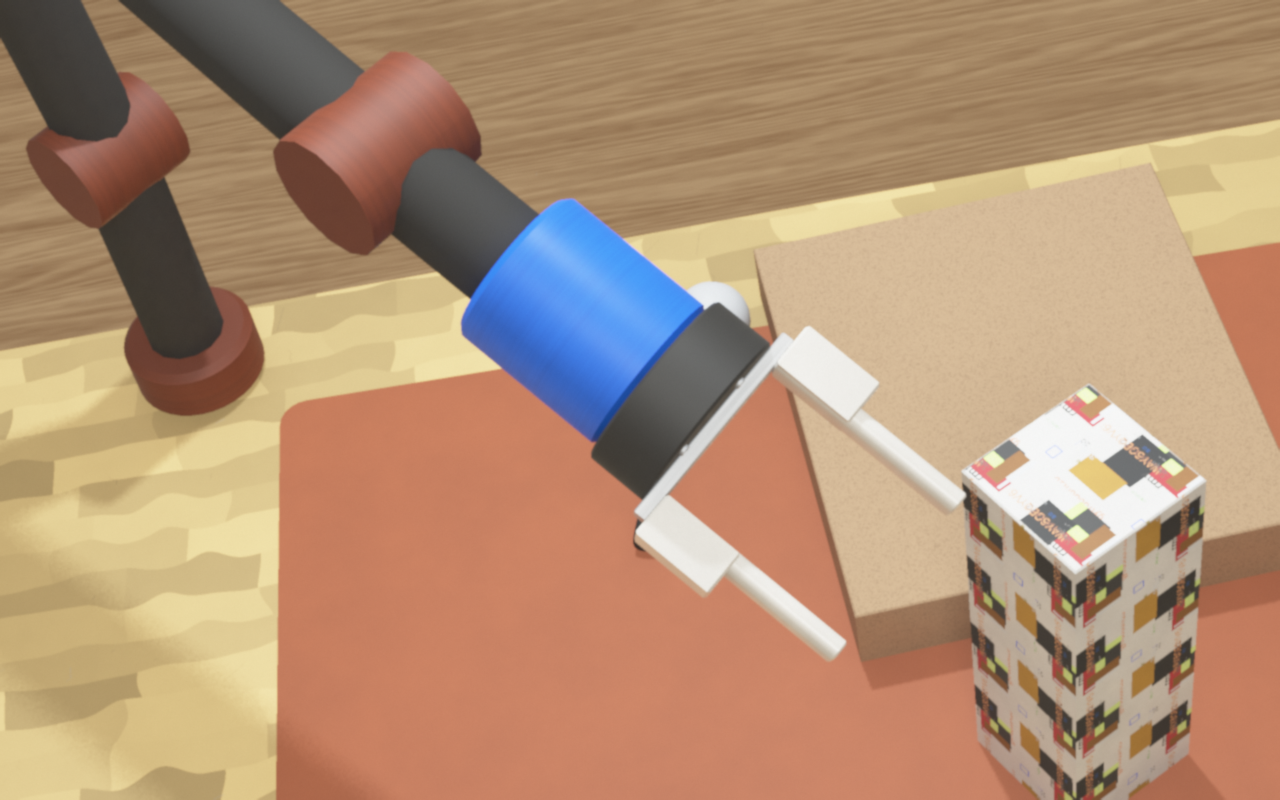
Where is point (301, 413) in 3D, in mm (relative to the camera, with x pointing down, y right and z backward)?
(8, -189, -1334)

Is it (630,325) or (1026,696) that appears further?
(1026,696)

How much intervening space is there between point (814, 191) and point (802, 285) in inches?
38.36

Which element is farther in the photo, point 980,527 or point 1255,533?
point 1255,533

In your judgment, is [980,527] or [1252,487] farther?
[1252,487]

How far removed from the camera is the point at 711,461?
1.271 meters

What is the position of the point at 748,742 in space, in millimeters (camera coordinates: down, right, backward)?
(166, 52, -1156)

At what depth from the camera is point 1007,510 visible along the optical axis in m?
0.964

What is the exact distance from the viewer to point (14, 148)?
2450mm

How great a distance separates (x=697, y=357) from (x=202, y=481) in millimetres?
490

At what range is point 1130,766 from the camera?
42.76 inches

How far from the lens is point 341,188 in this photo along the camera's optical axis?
36.26 inches

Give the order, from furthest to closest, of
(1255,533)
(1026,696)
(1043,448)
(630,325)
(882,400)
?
(882,400) > (1255,533) > (1026,696) > (1043,448) > (630,325)

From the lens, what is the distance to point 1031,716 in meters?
1.063

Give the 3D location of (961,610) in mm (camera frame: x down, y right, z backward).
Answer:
(102, 156, -1157)

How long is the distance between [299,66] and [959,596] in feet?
1.369

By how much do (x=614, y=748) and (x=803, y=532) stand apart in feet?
0.511

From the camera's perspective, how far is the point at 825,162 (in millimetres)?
2273

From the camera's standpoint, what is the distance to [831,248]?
1303 mm

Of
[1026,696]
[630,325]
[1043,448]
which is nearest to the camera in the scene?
[630,325]

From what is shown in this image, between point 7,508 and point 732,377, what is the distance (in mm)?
572

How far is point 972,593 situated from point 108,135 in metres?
0.494

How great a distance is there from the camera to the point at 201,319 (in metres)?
1.314
